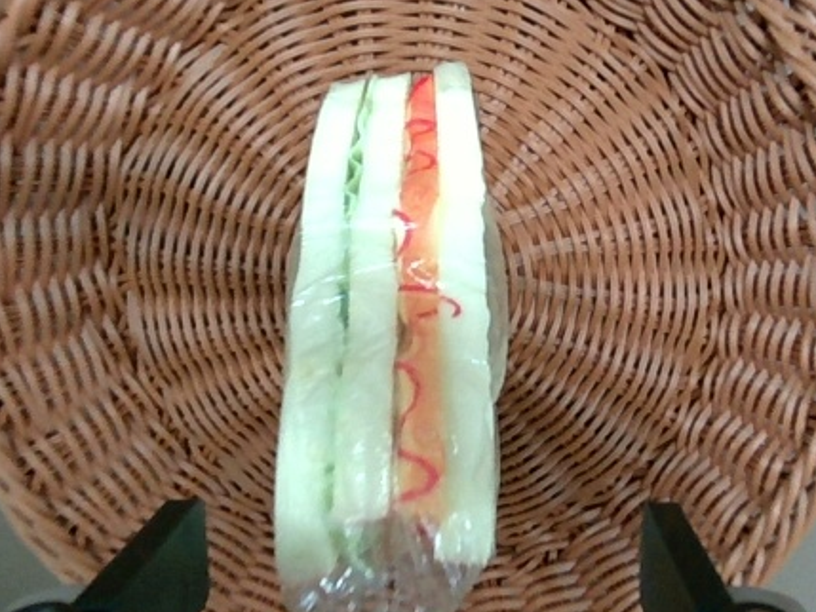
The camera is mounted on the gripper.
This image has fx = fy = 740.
### Please estimate how far the sandwich lies ahead of the gripper tips along its pointing axis. Don't guess: give 'absent' if it isn't shown.
About 0.015 m along the axis.

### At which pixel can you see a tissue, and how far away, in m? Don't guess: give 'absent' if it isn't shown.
absent

